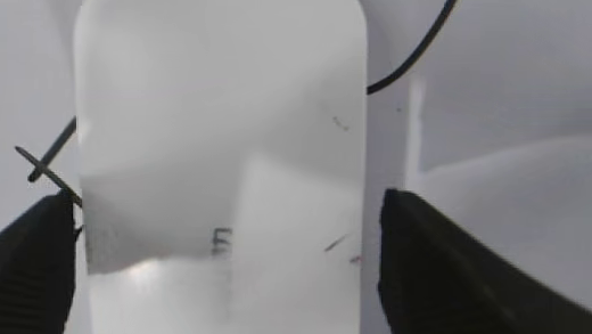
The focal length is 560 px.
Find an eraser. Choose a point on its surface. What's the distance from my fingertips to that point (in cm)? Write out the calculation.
Where the fingertips would meet: at (224, 229), depth ≈ 12.1 cm
Eraser: at (222, 88), depth ≈ 11.3 cm
Forward = object depth - fingertip depth = 11.3 - 12.1 = -0.8 cm
Right of the fingertips ≈ 0.0 cm
Down from the fingertips ≈ -3.0 cm
Total distance = √(forward² + right² + down²) = √((-0.8)² + 0.0² + (-3.0)²) = 3.1 cm
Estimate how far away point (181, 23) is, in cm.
11.1
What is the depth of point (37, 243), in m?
0.10
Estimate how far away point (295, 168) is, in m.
0.12
